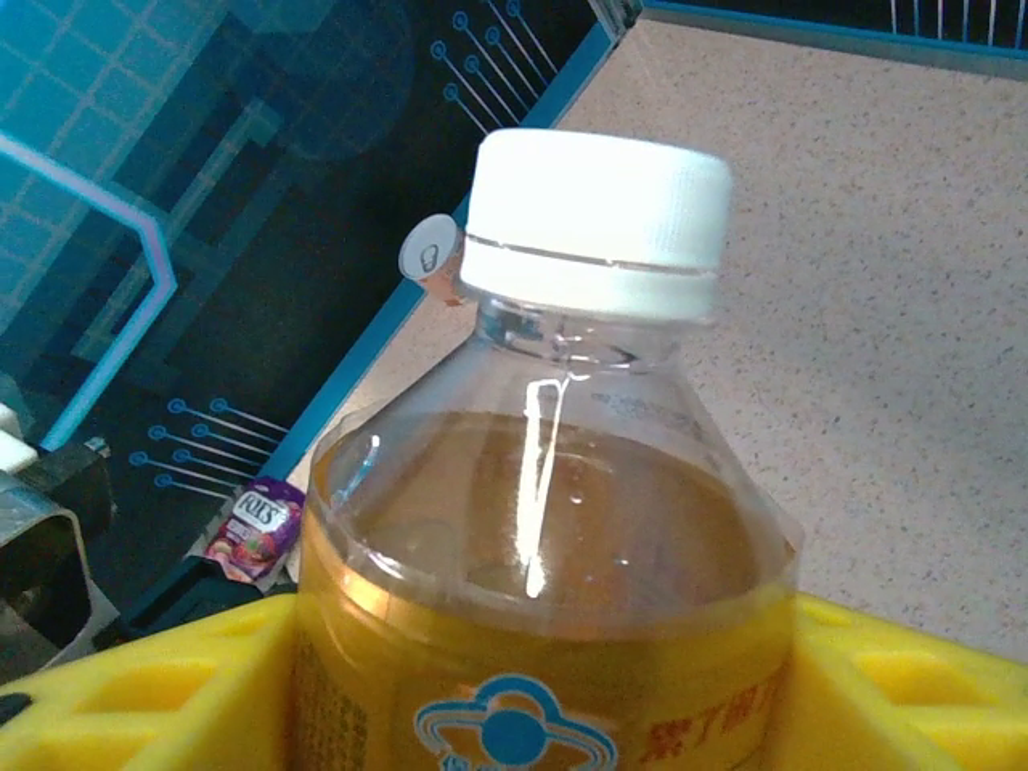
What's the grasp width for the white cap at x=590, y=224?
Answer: About 2.1 centimetres
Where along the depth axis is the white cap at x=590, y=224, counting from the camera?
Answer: About 7.4 centimetres
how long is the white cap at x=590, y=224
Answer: About 3.3 centimetres
